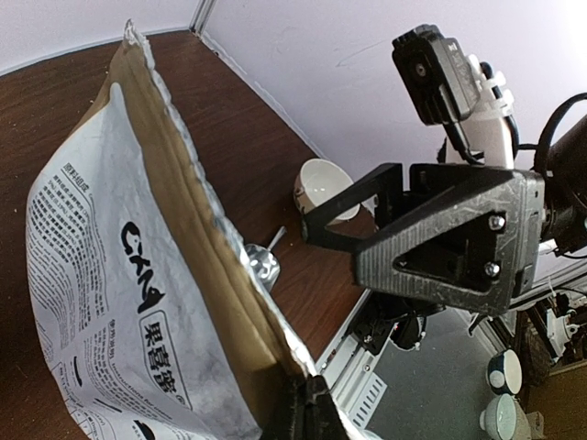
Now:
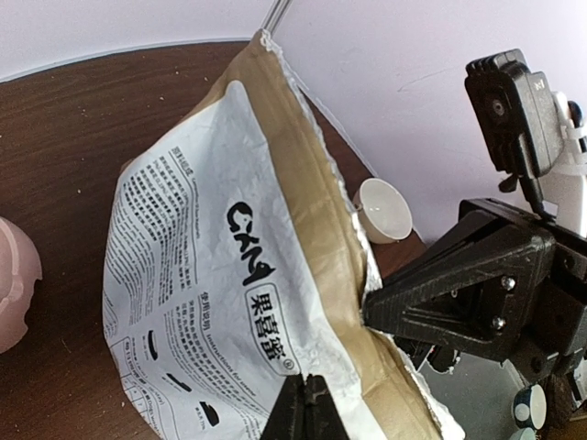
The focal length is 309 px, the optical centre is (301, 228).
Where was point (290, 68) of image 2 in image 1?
[225, 53]
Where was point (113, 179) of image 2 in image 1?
hidden
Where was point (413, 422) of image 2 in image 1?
out of view
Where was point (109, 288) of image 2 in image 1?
[38, 313]
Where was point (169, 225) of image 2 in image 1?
[76, 246]
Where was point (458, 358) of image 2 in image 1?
[423, 333]
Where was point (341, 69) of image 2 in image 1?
[277, 49]
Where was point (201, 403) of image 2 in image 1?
[135, 422]
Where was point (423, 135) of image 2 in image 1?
[366, 109]
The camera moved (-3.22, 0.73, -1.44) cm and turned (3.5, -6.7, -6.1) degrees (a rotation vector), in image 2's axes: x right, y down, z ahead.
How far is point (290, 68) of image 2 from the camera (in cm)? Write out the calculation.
In image 1: (225, 53)
Lens distortion: too large to triangulate
Depth by eye ≈ 73.6 cm
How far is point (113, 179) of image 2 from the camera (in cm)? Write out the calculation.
In image 1: hidden, so can't triangulate
Depth by eye ≈ 36.3 cm
